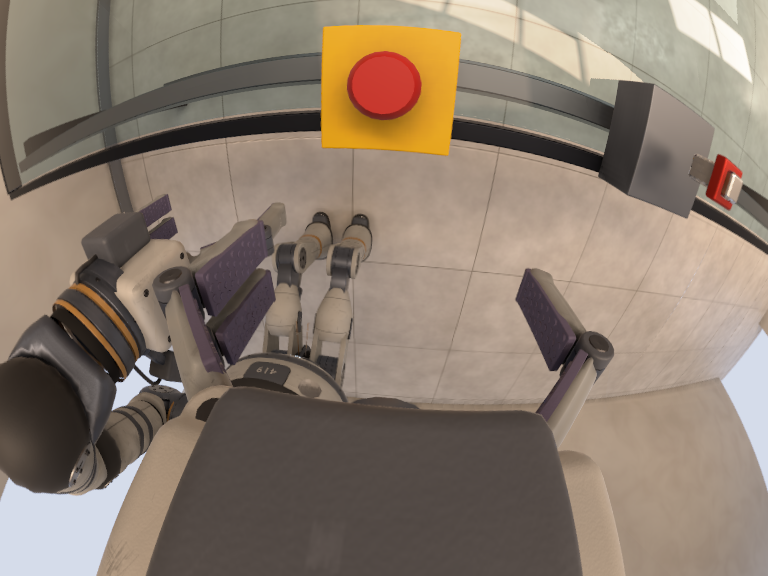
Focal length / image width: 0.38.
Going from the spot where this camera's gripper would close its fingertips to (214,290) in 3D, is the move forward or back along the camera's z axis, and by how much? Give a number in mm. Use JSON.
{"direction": "back", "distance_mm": 43}

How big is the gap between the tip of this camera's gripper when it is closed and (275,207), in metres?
0.141

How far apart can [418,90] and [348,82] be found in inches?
1.83

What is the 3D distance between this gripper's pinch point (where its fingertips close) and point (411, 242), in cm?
113.7

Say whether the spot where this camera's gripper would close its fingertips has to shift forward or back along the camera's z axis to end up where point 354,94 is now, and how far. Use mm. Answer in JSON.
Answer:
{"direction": "forward", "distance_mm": 28}

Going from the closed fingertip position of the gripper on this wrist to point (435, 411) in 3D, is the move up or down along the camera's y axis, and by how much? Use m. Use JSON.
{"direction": "down", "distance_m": 0.018}

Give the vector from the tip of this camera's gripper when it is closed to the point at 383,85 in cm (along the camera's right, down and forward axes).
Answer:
(-0.5, -12.1, 2.3)

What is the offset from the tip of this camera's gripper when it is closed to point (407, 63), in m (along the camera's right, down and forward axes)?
(0.010, -0.135, 0.016)

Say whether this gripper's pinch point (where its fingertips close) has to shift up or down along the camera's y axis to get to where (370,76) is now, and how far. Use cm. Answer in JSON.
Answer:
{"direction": "up", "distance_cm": 12.7}

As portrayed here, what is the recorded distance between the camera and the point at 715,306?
1.279 metres

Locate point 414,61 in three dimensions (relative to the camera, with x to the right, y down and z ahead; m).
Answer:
(0.024, -0.177, 0.181)

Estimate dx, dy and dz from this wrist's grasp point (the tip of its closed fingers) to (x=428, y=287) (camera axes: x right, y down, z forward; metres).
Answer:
(0.207, 0.005, 1.254)

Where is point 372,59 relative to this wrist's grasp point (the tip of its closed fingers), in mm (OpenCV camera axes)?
(-12, -136, 13)

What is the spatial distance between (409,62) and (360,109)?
46mm

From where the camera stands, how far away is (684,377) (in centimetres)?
184.8

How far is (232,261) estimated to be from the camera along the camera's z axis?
0.101 m

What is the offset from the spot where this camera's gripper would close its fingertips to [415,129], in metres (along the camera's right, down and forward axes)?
(0.021, -0.123, 0.084)

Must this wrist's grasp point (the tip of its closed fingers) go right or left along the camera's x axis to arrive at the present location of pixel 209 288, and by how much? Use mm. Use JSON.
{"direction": "left", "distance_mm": 64}

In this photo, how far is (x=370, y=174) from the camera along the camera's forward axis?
1.078 m

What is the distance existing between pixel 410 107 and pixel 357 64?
4.6 centimetres
